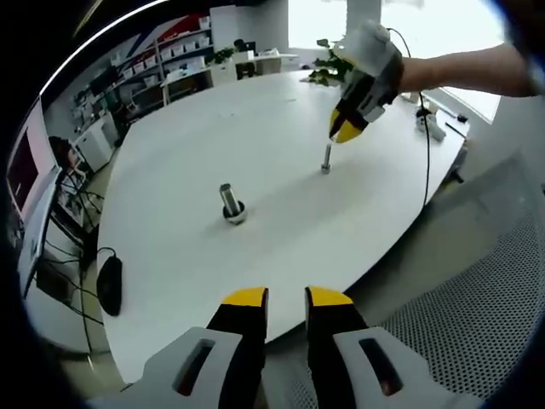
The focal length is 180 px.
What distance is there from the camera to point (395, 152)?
399 millimetres

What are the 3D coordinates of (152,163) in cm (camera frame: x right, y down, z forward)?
(-38.0, -12.8, 40.5)

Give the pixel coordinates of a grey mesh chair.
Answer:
(477, 315)

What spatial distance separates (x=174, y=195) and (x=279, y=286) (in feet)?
0.90

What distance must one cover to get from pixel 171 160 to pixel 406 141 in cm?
68.4

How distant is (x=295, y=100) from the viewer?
60.6 cm

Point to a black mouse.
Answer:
(108, 285)

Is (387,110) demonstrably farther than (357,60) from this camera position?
Yes

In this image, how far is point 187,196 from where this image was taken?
1.043 ft

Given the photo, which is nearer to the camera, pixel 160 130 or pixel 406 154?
pixel 406 154

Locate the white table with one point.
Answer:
(255,136)

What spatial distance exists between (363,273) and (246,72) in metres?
3.77

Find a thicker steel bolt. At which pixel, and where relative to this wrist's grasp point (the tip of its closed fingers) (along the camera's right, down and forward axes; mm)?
(228, 203), offset (-76, -57, 123)

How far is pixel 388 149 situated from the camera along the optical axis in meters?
0.41

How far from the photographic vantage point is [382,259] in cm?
23.6

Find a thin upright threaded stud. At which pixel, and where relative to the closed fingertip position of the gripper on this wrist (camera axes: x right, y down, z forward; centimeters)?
(326, 158), offset (8.2, -14.3, 20.2)

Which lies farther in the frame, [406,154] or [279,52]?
[279,52]

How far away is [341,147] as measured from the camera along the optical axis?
400 millimetres

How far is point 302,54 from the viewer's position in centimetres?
266.5

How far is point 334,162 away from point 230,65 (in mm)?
2852

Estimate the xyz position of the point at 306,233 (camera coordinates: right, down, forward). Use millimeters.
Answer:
(32, 38, 264)

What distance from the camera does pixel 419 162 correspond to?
377mm
